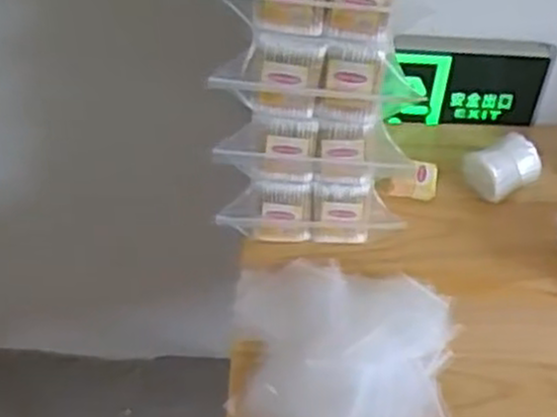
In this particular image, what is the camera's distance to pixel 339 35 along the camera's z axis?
66.2 cm

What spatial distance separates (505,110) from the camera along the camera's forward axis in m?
0.934

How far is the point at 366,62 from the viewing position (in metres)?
0.670

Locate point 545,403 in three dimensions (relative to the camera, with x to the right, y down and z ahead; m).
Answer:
(0.226, 0.166, 0.661)

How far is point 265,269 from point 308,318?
3.73 inches

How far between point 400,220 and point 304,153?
0.133 meters

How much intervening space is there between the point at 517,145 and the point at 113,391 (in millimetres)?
752

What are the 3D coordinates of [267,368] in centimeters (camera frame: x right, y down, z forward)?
(-0.9, 13.6, 66.8)

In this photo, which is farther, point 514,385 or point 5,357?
point 5,357

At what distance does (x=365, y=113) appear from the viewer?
0.694m

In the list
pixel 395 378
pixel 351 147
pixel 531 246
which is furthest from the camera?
pixel 531 246

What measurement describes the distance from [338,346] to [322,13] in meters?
0.282

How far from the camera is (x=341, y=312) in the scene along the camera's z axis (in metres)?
0.690

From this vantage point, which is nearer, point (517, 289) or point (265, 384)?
point (265, 384)

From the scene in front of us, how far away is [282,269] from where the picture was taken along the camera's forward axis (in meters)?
0.767

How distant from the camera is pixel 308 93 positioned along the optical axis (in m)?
0.686

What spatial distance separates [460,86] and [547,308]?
13.10 inches

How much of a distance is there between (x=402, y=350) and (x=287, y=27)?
290 mm

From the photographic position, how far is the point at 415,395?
648 millimetres

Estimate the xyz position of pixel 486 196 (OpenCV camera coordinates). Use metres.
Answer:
(0.222, -0.013, 0.835)

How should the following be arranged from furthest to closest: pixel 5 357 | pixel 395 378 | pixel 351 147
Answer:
1. pixel 5 357
2. pixel 351 147
3. pixel 395 378

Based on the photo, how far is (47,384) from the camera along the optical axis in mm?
1249
